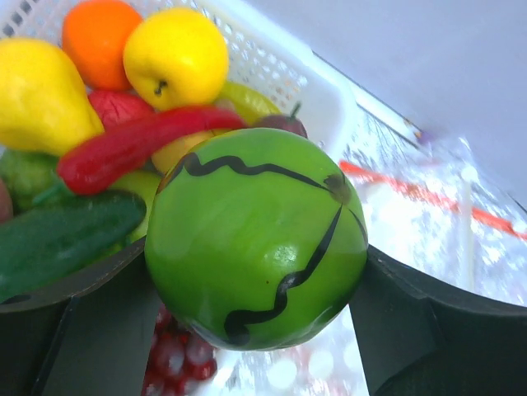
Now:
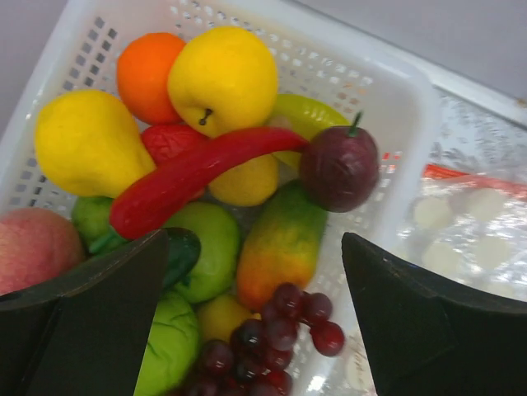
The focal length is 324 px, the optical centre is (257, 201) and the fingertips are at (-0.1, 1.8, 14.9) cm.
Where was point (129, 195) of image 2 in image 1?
[82, 151]
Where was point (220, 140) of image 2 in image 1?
[172, 112]
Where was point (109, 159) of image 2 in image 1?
[58, 113]
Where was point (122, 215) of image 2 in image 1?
[74, 170]
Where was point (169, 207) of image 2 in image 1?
[122, 167]
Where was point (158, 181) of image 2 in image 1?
[113, 141]
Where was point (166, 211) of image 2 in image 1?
[119, 171]
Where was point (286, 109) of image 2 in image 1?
[231, 94]
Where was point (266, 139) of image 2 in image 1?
[214, 117]
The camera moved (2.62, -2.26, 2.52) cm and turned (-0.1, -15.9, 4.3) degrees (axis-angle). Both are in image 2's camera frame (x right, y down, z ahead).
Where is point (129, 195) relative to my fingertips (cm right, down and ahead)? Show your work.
Same point in image 1: (82, 151)
Lens distortion: small
With the camera's turn undone = (82, 151) rotated by (0.1, 15.9, -4.3) degrees = (182, 164)
Disparity in x = 182 - 129 = 53 px
Pixels from centre = 182 - 257 = -75 px
Depth = (focal length * move right - pixels from centre * move ahead) / disparity = (324 * 2.62 - (-75) * 2.52) / 53 = (848.88 - (-189)) / 53 = 1037.88 / 53 = 19.6 cm
Right of the camera = (x - centre x) * depth / focal length = (129 - 257) * 19.6 / 324 = -7.7 cm
Down from the camera = (y - centre y) * depth / focal length = (195 - 201) * 19.6 / 324 = -0.4 cm
Offset = (right, down, depth) - fingertips = (-7.7, -0.4, 19.6) - (-0.1, 1.8, 14.9) = (-7.6, -2.2, 4.7) cm
Would the fingertips close on that exact spot? no
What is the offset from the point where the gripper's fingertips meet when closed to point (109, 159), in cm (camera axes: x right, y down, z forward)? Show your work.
Same point in image 1: (58, 113)
Lens distortion: small
With the camera's turn undone = (58, 113) rotated by (0.1, 15.9, -4.3) degrees = (161, 133)
Disparity in x = 161 - 109 = 52 px
Pixels from centre = 161 - 257 = -96 px
Depth = (focal length * move right - pixels from centre * move ahead) / disparity = (324 * 2.62 - (-96) * 2.52) / 52 = (848.88 - (-241.92)) / 52 = 1090.8 / 52 = 21.0 cm
Right of the camera = (x - centre x) * depth / focal length = (109 - 257) * 21.0 / 324 = -9.6 cm
Down from the camera = (y - centre y) * depth / focal length = (159 - 201) * 21.0 / 324 = -2.7 cm
Offset = (right, down, depth) - fingertips = (-9.6, -2.7, 21.0) - (-0.1, 1.8, 14.9) = (-9.5, -4.5, 6.1) cm
Would the fingertips close on that exact spot? no
